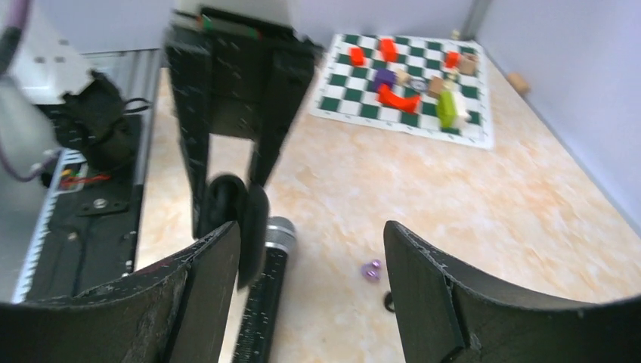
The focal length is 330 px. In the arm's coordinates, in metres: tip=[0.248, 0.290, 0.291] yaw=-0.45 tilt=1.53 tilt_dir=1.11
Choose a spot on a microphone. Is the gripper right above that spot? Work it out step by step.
Microphone: pixel (281, 234)
Spot straight below the gripper: (298, 351)
Gap right in the picture ≈ -0.025 m
Gap up in the picture ≈ 0.121 m
Picture right, in the arm's axes = (cos(yaw), sin(yaw)) = (cos(-0.45), sin(-0.45)) = (0.900, -0.435)
Picture up, in the arm's axes = (-sin(yaw), cos(yaw)) = (0.435, 0.900)
Move = gap right * picture right + gap up * picture up = -0.025 * (0.900, -0.435) + 0.121 * (0.435, 0.900) = (0.030, 0.120) m
New position = tip + move = (0.248, 0.290) + (0.030, 0.120) = (0.278, 0.410) m
Length of the move = sqrt(0.030^2 + 0.120^2) = 0.124 m
Lined up (within 0.02 m)? 0.124 >= 0.02, so no
